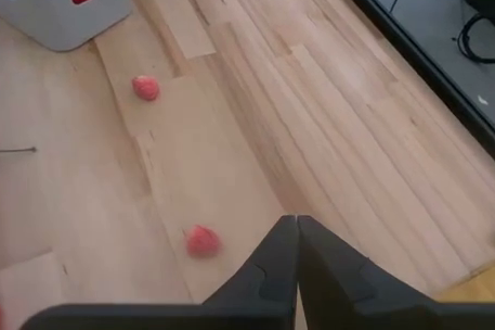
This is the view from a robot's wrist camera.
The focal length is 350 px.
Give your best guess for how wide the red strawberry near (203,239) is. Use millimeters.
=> It's about 29mm across.
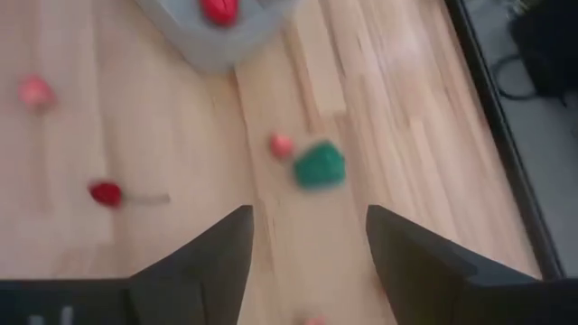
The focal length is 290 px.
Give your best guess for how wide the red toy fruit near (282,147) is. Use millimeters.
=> It's about 25mm across.
